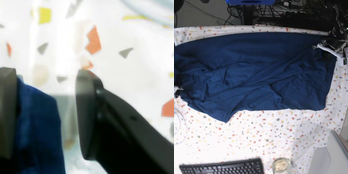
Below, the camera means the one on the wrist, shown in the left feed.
Input: What is the distance between the camera and the table at x=141, y=64?
a. 13.2 centimeters
b. 6.2 centimeters
Output: a. 13.2 centimeters
Input: Please tell me the depth of the spot at x=164, y=134 as seen from the camera.
a. 13.8 centimeters
b. 30.0 centimeters
Output: a. 13.8 centimeters
Input: How far is the spot at x=106, y=75 from me, looking through this camera?
a. 7.5 centimeters
b. 12.9 centimeters
c. 2.5 centimeters
d. 4.4 centimeters
Output: b. 12.9 centimeters
Input: Tell me the distance from the viewpoint to the spot at x=125, y=65.
a. 6.9 centimeters
b. 13.0 centimeters
Output: b. 13.0 centimeters
